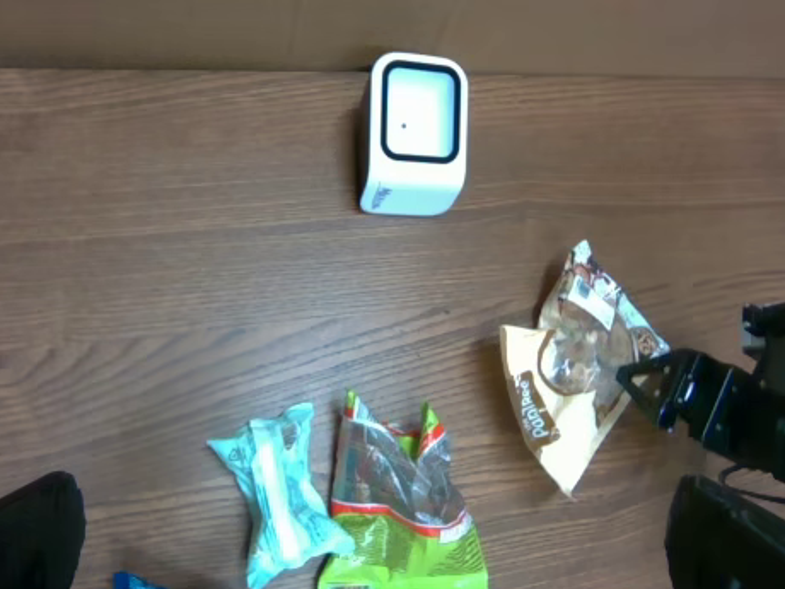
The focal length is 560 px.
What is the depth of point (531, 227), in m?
0.574
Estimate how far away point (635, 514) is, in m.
0.516
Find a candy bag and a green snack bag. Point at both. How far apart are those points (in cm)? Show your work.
Candy bag: at (299, 535), depth ≈ 40.2 cm
Green snack bag: at (412, 569), depth ≈ 42.8 cm
Difference in the image plane ≈ 9.2 cm
Depth difference = 42.8 - 40.2 = 2.6 cm
Straight-line distance = √(difference in the image plane² + depth difference²) = √(9.2² + 2.6²) = 9.6 cm
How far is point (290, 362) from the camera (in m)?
0.477
